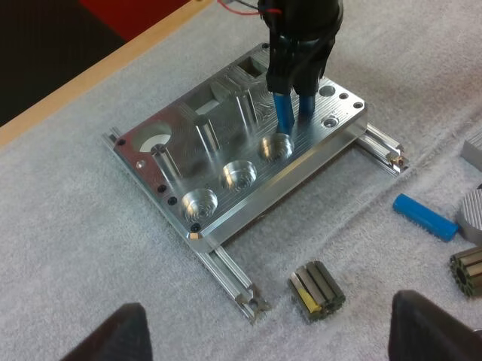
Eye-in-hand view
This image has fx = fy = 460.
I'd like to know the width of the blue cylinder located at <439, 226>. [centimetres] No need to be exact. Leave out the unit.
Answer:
2
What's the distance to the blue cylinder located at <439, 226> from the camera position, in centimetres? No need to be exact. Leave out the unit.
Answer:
44
